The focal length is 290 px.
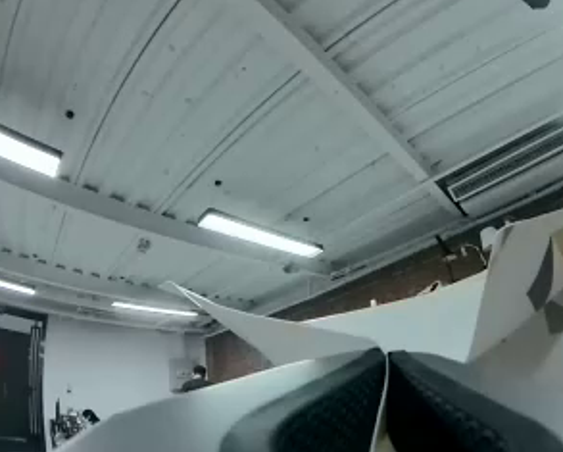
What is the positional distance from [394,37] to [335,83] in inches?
17.88

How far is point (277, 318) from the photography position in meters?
4.755

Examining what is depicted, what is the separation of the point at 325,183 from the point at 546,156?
6.720 ft

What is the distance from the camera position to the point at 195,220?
2.914 m

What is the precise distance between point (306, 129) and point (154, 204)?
1530mm

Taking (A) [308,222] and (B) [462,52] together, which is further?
(A) [308,222]

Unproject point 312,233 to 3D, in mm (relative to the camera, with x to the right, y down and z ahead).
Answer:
(345, 90, 3364)

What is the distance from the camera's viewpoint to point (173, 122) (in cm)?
188.8

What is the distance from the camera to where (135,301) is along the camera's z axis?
13.761 ft

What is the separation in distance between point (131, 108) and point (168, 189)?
32.63 inches

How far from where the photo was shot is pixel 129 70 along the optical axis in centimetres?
153.4

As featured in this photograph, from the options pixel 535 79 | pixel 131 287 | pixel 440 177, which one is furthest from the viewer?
pixel 131 287

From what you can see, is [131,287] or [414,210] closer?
[414,210]

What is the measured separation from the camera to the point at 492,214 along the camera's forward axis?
256.6 cm

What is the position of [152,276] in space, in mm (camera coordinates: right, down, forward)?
(-1770, 673, 4065)

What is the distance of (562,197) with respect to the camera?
2.018 m

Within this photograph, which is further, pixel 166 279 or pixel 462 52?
pixel 166 279

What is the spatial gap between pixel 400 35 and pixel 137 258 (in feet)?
11.659

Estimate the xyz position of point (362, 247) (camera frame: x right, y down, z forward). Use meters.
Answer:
(1.072, 0.297, 3.823)

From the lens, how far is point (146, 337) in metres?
5.411

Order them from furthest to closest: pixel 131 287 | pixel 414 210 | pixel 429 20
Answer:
1. pixel 131 287
2. pixel 414 210
3. pixel 429 20

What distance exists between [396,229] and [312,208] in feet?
4.173

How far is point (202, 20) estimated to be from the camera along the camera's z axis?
1316 mm
